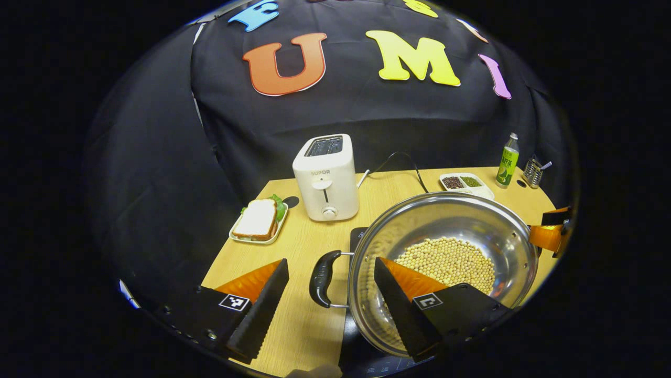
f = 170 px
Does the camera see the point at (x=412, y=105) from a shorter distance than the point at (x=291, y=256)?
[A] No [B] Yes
A
